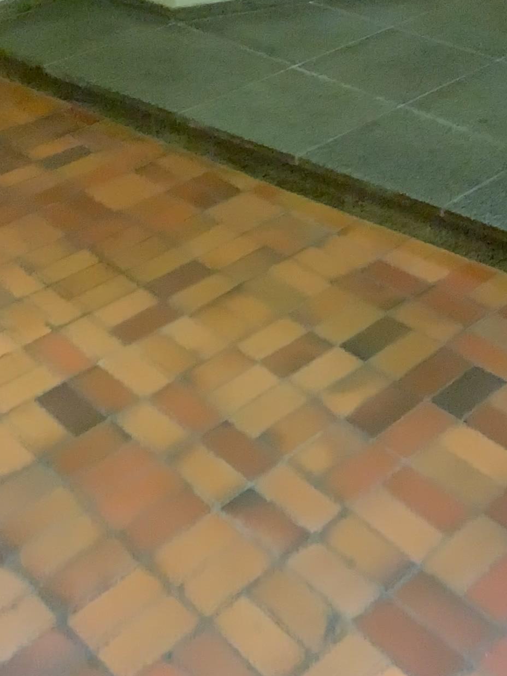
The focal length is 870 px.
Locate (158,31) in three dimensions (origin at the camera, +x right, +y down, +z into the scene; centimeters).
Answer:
(-42, -135, 386)

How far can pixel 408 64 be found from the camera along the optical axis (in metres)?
3.49

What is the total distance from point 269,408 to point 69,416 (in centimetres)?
50

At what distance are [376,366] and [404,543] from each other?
0.58 m

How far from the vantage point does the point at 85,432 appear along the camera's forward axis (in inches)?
84.1

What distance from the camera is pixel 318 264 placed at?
267cm

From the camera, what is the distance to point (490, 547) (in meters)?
1.83

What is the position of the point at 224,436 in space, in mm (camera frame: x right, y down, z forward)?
(-70, 239, 2107)

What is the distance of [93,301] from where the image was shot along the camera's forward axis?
2.57 m

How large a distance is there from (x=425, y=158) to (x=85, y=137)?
1344 millimetres

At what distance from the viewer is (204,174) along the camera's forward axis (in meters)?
3.13

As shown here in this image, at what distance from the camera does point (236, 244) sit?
9.11ft

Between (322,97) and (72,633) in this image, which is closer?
(72,633)

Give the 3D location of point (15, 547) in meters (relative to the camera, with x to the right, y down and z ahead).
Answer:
(-0.51, 0.45, 1.86)

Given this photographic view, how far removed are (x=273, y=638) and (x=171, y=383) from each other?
2.60 ft

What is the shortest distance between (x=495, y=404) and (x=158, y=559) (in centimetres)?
92

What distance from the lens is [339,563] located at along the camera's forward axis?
5.92 feet

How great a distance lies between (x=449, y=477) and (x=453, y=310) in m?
0.65

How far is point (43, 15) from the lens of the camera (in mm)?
4044
